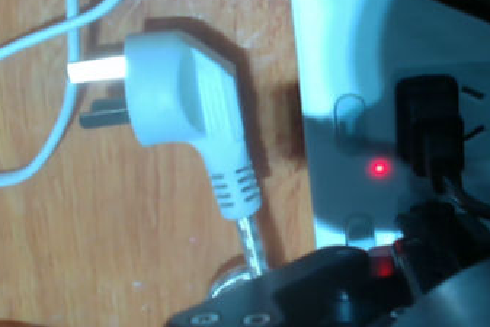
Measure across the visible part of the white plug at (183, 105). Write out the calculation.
Physical size ≈ 3.4 cm
Edge pixels: (158, 145), (217, 53)
Apparent size = √((217 - 158)² + (145 - 53)²) = 109 px
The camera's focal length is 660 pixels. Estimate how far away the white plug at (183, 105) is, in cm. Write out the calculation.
Depth = focal length × physical size / apparent size = 660 × 3.4 / 109 = 20.6 cm
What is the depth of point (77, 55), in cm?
21.1
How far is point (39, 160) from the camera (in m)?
0.23
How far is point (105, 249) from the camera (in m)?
0.25
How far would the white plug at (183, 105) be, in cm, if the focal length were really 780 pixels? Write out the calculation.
Depth = focal length × physical size / apparent size = 780 × 3.4 / 109 = 24.3 cm
